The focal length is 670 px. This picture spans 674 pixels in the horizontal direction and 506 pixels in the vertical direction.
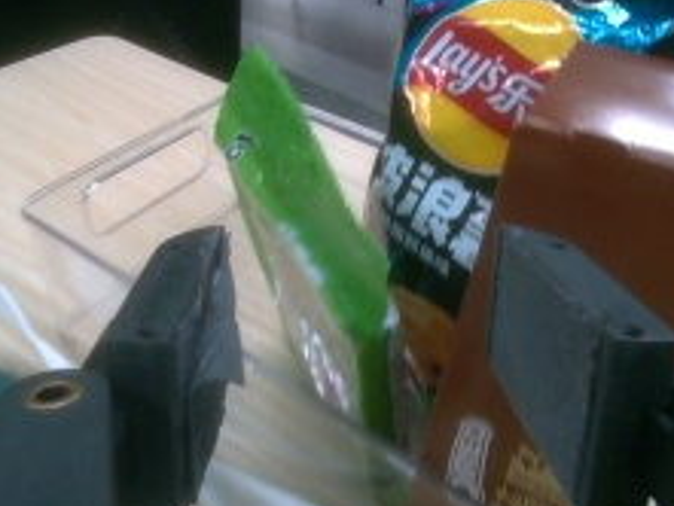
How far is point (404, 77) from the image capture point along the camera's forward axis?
225 mm

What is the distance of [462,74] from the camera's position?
215mm

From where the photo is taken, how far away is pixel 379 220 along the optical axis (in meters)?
0.252

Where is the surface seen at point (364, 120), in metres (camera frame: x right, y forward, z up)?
(0.070, 1.721, 0.345)

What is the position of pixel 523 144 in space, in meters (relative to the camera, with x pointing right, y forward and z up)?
(0.035, 0.126, 0.020)

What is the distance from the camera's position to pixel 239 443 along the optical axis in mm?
282

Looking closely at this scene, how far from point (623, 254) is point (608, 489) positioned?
63 millimetres

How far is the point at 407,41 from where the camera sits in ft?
0.746

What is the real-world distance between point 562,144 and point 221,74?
1438mm

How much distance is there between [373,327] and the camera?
172 mm

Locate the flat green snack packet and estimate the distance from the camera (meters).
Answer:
(303,239), 0.187 meters

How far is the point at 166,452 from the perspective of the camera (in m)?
0.072

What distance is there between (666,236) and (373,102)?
67.94 inches

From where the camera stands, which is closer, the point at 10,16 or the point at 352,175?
the point at 352,175

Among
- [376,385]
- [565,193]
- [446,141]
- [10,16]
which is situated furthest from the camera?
[10,16]

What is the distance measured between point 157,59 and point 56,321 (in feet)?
1.029

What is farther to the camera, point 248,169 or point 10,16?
point 10,16

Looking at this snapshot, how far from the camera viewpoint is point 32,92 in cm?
50.6
